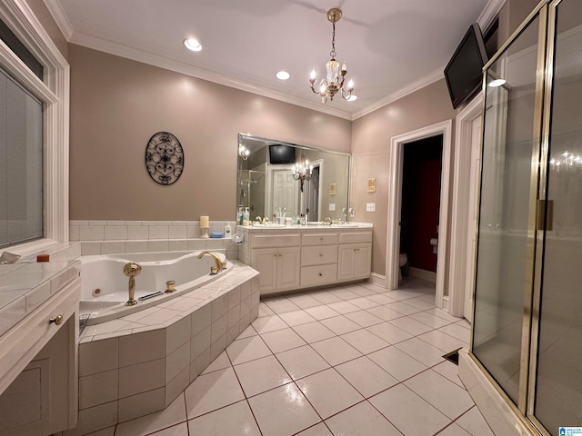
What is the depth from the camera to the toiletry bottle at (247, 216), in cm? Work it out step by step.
Edge pixels: (246, 206), (247, 225)
Real size across the line of sight ≈ 25.6 cm
Size in the image = √((247 − 246)² + (225 − 206)²) = 19 px
Focal length ≈ 240 px
Depth = focal length × real size ÷ size in the image = 240 × 25.6 ÷ 19 = 323.4 cm
